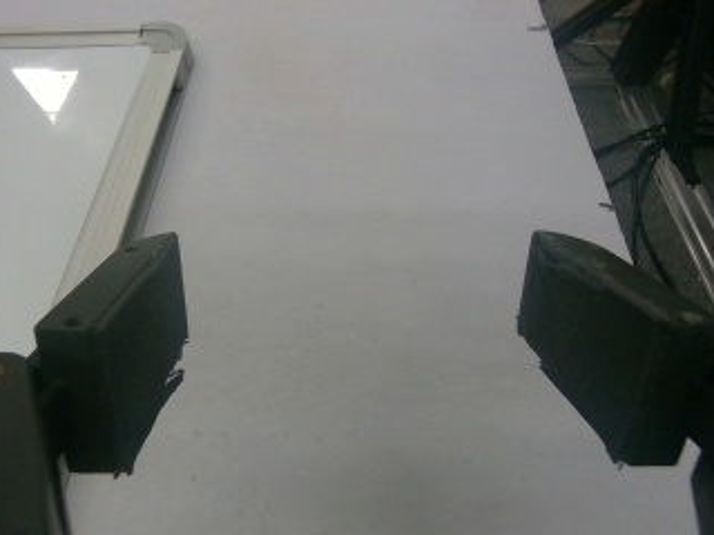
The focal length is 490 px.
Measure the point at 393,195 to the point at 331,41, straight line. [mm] 113 mm
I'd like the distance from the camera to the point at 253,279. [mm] 176 mm
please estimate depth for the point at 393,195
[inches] 7.9 in
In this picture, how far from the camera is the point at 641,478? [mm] 142 mm
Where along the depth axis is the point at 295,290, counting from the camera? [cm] 17.3 cm
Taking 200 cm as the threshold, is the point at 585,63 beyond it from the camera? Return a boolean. False
